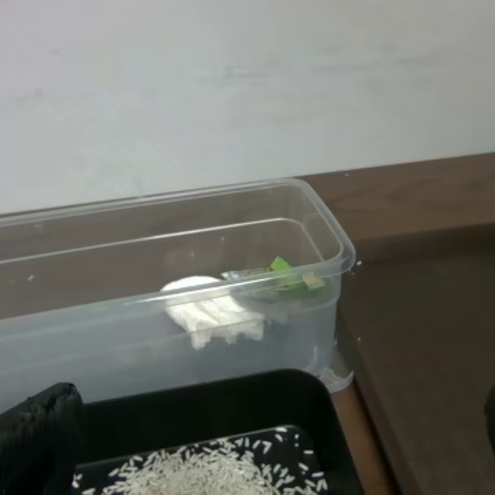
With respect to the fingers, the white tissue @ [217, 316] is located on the left.
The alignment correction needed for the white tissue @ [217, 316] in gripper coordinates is 3.8 cm to the left and 7.7 cm down.
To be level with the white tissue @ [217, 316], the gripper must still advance 14.4 cm.
